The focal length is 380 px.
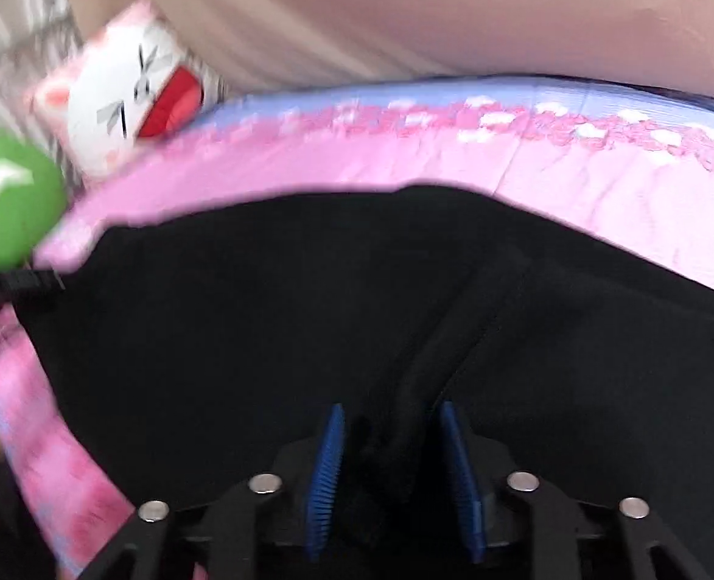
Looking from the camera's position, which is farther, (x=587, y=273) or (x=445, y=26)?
(x=445, y=26)

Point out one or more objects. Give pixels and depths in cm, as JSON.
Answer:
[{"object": "black pants", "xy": [329, 305], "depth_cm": 18.4}]

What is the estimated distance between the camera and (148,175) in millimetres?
547

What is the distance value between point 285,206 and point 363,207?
2.33 inches

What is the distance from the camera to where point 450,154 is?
1.064 feet

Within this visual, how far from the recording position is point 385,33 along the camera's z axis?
445 millimetres

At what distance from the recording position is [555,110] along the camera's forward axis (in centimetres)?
36.5

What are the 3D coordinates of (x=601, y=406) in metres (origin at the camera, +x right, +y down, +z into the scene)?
(0.087, 0.041, 0.110)

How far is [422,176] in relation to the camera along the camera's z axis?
30.2 centimetres

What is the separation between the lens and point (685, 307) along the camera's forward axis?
12.4cm

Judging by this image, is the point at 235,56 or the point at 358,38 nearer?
the point at 358,38

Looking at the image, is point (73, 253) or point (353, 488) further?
point (73, 253)

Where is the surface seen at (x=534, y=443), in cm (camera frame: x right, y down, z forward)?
(6.0, 5.2, 11.1)

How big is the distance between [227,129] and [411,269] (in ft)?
1.838

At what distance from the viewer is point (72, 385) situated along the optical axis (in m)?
0.194

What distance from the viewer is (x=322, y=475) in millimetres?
81

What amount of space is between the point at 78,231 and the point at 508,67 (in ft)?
2.229

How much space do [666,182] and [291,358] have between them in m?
0.320
